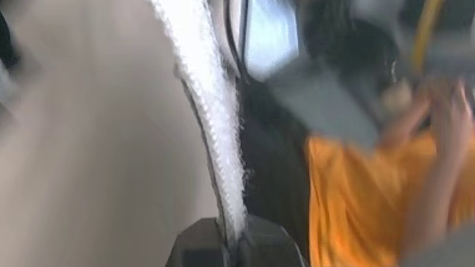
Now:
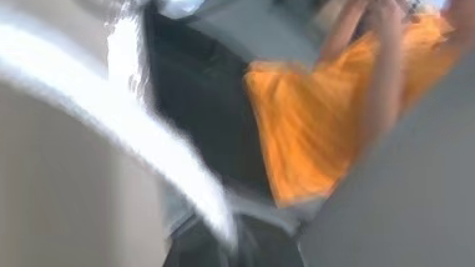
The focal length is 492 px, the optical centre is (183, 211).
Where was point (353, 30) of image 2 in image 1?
[414, 124]
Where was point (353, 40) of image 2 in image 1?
[412, 132]
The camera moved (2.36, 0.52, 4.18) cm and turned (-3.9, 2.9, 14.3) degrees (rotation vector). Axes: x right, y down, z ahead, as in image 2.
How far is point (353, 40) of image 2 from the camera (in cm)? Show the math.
Same point in image 1: (412, 132)
Lens distortion: small
Without the rotation = (412, 132) rotated by (3.9, -2.9, -14.3) degrees = (356, 48)
Parallax in y = 48 - 40 = 8 px, too small to triangulate
Estimated depth ≈ 101.9 cm
